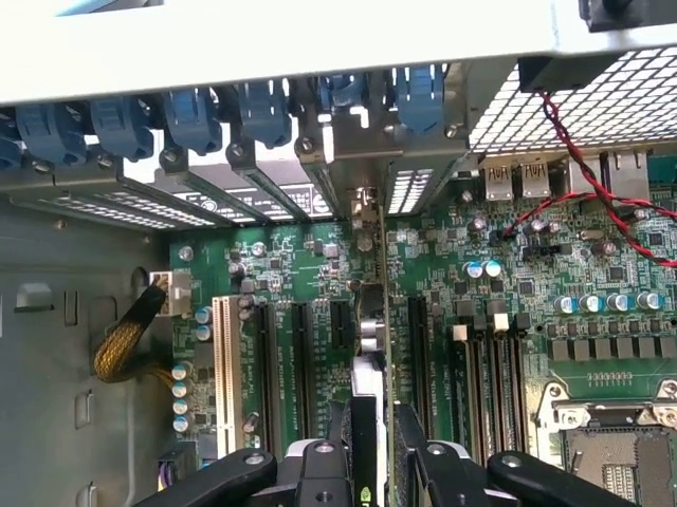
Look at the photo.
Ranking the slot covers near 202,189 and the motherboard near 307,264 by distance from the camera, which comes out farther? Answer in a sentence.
Ranking the slot covers near 202,189 and the motherboard near 307,264 by depth, the farther comes out as the motherboard.
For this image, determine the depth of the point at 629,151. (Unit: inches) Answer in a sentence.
The range from the camera to the point at 629,151 is 7.4 in.
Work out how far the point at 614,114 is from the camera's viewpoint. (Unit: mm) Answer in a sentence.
The distance between the lens and the point at 614,114 is 149 mm.
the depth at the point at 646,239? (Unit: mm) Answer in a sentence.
The point at 646,239 appears at a camera distance of 213 mm.
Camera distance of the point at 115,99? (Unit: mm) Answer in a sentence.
The camera sees the point at 115,99 at a depth of 107 mm.
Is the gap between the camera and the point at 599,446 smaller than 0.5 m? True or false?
True.
